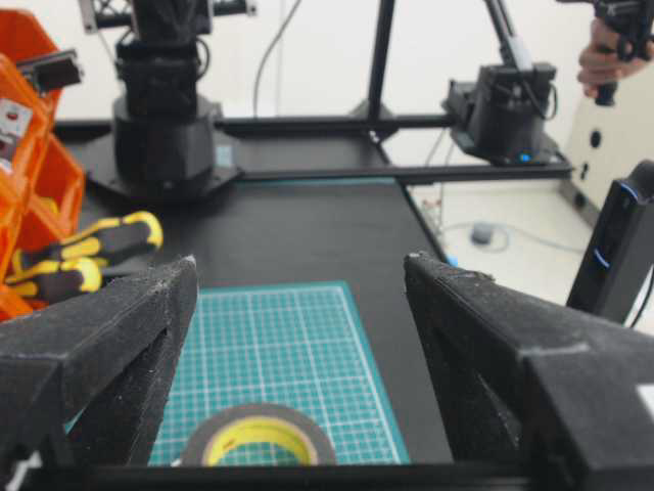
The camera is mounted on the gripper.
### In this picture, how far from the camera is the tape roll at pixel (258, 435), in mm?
~525 millimeters.

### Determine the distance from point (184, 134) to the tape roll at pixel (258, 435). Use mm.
~401 millimeters.

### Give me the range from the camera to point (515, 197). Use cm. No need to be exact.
~231 centimeters.

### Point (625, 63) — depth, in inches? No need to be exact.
~31 inches.

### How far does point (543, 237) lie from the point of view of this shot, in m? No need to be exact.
~2.11 meters.

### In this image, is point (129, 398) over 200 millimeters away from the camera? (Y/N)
N.

